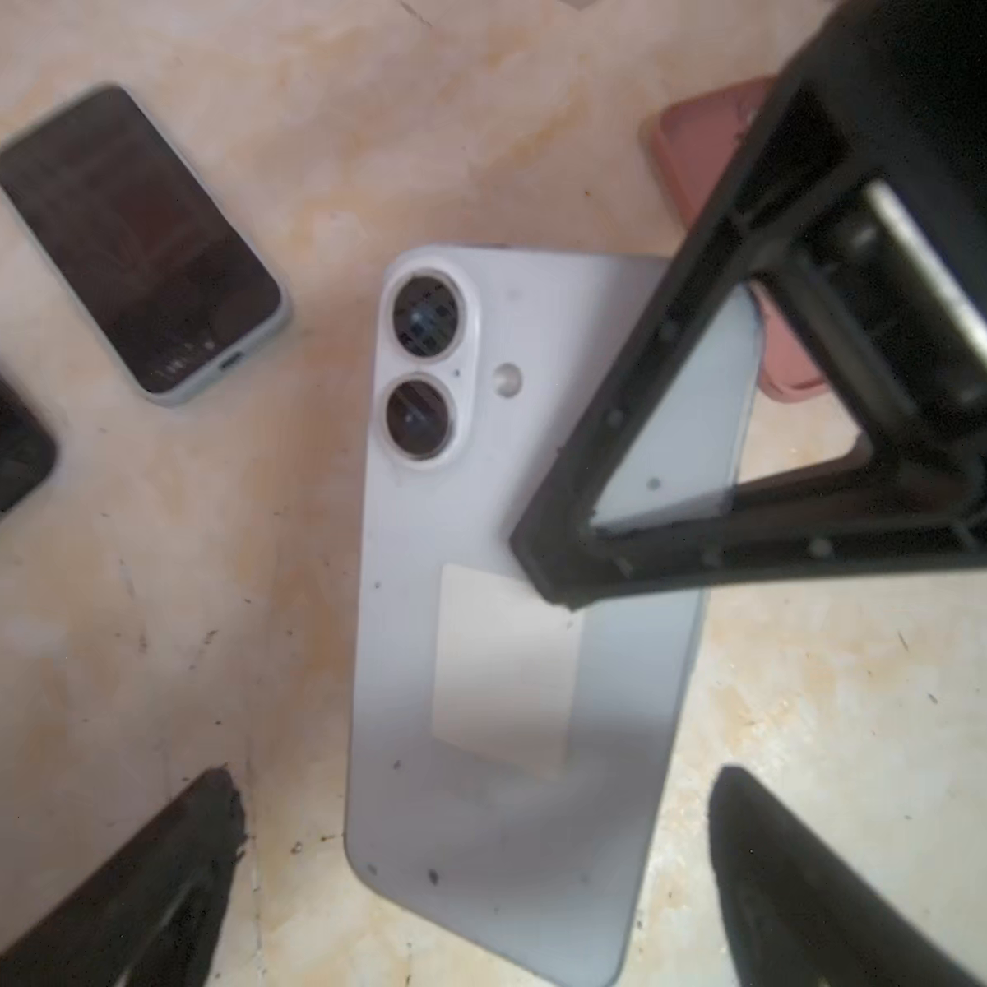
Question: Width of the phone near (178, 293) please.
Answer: Approximately 7.0 cm.

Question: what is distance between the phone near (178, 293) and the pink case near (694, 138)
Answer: Approximately 25.1 cm.

